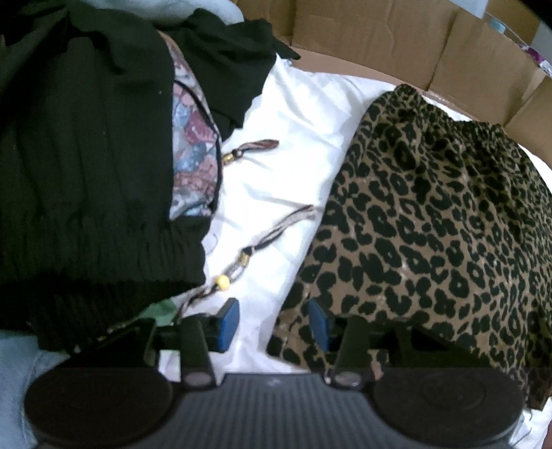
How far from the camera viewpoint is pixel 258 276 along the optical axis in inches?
7.78

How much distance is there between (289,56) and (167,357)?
1.556 feet

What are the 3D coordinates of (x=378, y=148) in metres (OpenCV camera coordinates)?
(0.119, -0.104, 0.267)

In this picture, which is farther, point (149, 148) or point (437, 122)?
point (437, 122)

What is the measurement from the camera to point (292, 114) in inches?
10.63

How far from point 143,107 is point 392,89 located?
1.248ft

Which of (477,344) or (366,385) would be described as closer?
(366,385)

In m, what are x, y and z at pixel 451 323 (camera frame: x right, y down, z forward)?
(0.154, 0.075, 0.176)

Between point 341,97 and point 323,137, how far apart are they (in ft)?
0.318

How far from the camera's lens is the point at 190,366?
6.2cm

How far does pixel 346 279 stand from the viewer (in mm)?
199

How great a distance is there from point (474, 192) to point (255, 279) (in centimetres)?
29.8

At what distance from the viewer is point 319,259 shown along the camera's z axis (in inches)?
7.91

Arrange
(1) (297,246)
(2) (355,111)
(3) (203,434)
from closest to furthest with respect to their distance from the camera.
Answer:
(3) (203,434) → (1) (297,246) → (2) (355,111)

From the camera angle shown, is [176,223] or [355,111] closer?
[176,223]

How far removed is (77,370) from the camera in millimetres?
49

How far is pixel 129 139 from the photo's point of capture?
0.462 ft

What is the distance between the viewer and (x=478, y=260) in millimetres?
201

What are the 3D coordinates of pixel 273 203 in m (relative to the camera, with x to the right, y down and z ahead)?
(-0.003, -0.031, 0.223)

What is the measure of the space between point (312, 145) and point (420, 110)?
19.9 centimetres

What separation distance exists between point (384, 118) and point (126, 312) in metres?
0.337

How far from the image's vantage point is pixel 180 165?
165 mm

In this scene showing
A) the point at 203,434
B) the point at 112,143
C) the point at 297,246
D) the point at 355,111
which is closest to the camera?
the point at 203,434
